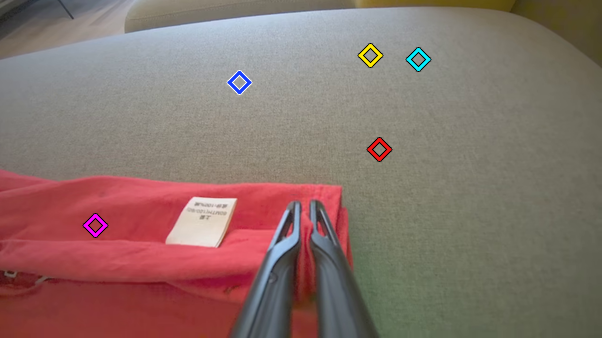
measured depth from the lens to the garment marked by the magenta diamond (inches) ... 6
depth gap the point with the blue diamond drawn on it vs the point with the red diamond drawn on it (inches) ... 3
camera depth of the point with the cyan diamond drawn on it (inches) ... 11
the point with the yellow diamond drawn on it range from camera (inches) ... 12
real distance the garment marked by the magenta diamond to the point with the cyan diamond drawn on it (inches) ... 15
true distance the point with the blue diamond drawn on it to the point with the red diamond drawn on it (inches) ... 7
